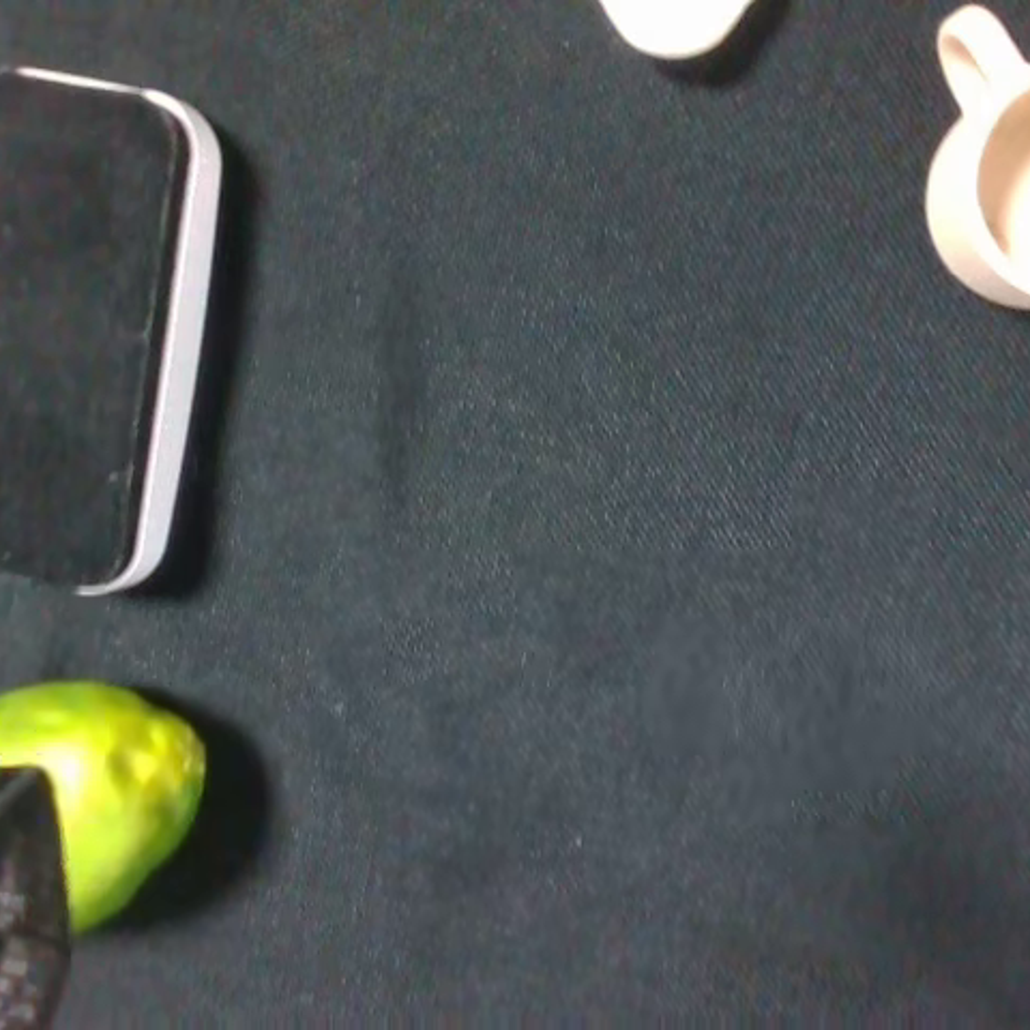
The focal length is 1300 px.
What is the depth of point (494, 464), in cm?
35.3
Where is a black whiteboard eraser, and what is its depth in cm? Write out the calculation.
Pixel: (65, 355)
Edge pixels: (41, 581), (98, 80)
Apparent span = sqrt((98 - 41)**2 + (581 - 80)**2) = 504 px
Physical span ~ 12.4 cm
Distance from the camera = focal length * physical span / apparent span = 1300 * 12.4 / 504 = 32.0 cm
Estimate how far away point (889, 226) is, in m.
0.340
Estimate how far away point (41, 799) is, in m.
0.119
